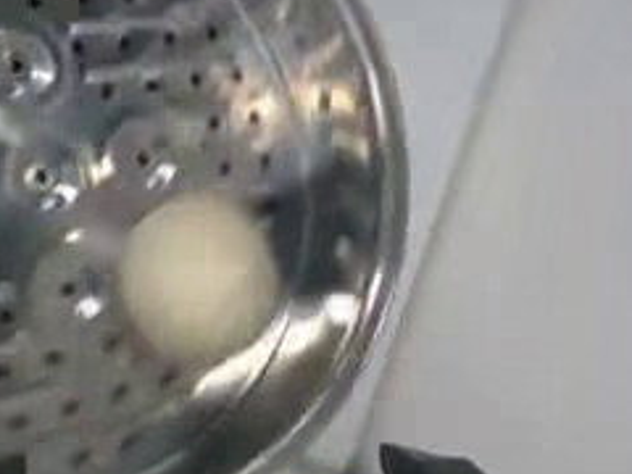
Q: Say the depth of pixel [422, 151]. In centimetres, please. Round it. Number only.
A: 70
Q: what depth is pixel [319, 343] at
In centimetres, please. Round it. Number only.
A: 38
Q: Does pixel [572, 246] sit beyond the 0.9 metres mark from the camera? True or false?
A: False
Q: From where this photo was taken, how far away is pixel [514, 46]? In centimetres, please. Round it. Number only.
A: 77
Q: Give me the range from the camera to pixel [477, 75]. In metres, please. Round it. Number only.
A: 0.75
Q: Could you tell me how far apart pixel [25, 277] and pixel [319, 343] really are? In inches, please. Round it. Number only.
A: 5
